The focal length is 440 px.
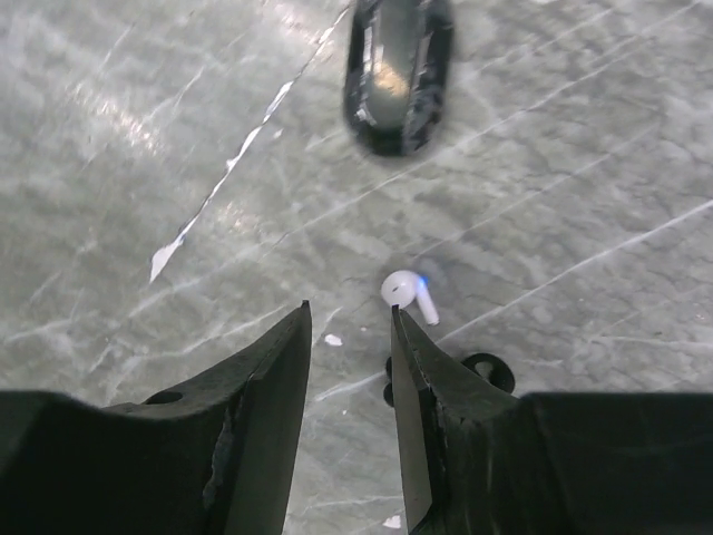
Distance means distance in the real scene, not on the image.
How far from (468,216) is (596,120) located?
6.7 cm

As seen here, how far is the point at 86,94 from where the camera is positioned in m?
0.19

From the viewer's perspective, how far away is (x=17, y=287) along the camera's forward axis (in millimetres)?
206

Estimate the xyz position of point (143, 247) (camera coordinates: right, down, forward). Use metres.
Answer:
(-0.102, -0.008, 0.201)

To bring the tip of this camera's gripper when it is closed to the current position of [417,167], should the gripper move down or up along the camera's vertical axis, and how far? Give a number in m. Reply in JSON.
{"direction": "up", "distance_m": 0.061}

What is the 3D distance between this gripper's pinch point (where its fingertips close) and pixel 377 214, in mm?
63

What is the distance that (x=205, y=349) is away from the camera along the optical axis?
8.30 inches

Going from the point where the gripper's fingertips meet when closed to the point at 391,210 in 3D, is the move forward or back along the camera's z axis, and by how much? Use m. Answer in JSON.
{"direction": "forward", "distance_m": 0.046}

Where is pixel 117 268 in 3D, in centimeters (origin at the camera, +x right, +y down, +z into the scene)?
(-11.5, 0.1, 20.3)

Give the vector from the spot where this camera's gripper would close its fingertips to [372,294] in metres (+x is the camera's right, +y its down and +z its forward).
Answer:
(0.009, -0.005, 0.054)

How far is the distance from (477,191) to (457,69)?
0.05 meters

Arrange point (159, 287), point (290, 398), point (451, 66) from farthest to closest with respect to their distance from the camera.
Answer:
point (159, 287), point (451, 66), point (290, 398)

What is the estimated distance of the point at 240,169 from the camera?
0.19 m

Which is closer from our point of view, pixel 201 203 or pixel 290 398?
pixel 290 398

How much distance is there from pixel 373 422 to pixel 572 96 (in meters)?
0.17

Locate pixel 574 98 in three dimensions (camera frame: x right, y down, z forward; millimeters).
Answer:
(88, -70, 183)

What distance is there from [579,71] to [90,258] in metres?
0.23

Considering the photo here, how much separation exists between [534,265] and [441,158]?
0.211 ft

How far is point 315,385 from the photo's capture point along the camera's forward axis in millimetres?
214

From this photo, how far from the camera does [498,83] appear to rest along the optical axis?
18.3 centimetres

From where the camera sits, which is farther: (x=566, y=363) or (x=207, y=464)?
(x=566, y=363)

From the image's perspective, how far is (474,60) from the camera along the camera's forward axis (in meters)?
0.18

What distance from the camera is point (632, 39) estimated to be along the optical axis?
0.584ft

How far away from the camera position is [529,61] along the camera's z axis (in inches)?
7.11

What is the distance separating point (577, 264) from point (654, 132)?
0.06m

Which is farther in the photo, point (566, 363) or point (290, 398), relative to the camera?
point (566, 363)

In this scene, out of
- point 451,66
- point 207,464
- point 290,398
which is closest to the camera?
point 207,464
